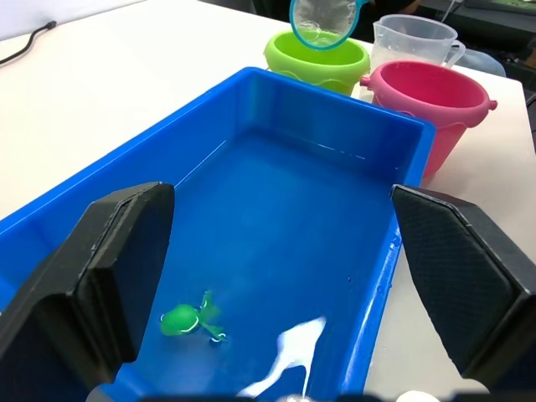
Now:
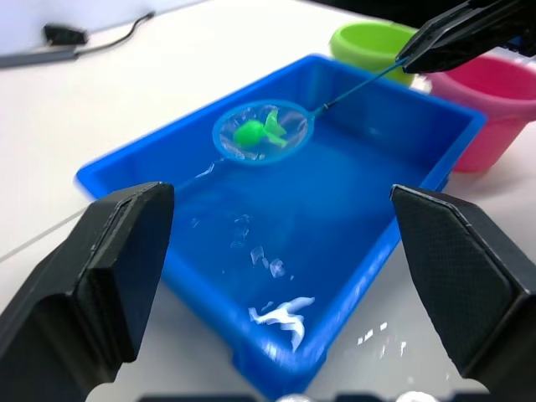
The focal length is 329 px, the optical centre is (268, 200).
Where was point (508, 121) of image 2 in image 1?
[451, 128]
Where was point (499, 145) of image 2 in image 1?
[444, 151]
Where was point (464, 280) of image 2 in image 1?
on the gripper
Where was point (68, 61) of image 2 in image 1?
out of view
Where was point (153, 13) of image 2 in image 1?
[54, 24]
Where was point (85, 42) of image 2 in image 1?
out of view
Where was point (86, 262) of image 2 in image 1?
on the gripper
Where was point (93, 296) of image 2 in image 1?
on the gripper
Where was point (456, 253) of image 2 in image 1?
on the gripper
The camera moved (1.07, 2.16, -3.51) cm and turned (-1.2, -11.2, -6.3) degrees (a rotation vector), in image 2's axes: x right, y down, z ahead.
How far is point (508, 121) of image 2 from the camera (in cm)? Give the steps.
Same point in image 1: (451, 128)
Lens distortion: too large to triangulate
Depth ≈ 27.6 cm
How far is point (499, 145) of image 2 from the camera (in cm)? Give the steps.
Same point in image 1: (444, 151)
Lens distortion: too large to triangulate
Depth ≈ 30.4 cm
